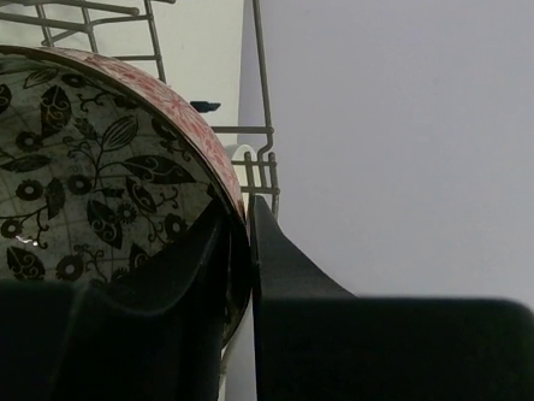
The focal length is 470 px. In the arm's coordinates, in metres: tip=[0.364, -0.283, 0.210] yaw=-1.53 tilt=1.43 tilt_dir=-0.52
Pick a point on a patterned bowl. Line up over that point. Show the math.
Patterned bowl: pixel (31, 164)
Spot straight below the gripper: (16, 198)
Gap right in the picture: about 0.002 m
Gap up in the picture: about 0.013 m
Picture right, in the arm's axes = (cos(yaw), sin(yaw)) = (cos(-1.53), sin(-1.53)) = (0.041, -0.999)
Picture up, in the arm's axes = (-sin(yaw), cos(yaw)) = (0.999, 0.041)
Move = gap right * picture right + gap up * picture up = 0.002 * (0.041, -0.999) + 0.013 * (0.999, 0.041) = (0.013, -0.001) m
New position = tip + move = (0.364, -0.283) + (0.013, -0.001) = (0.377, -0.284) m
Length of the move = sqrt(0.013^2 + (-0.001)^2) = 0.013 m
Already lined up (within 0.02 m)? 0.013 < 0.02, so yes
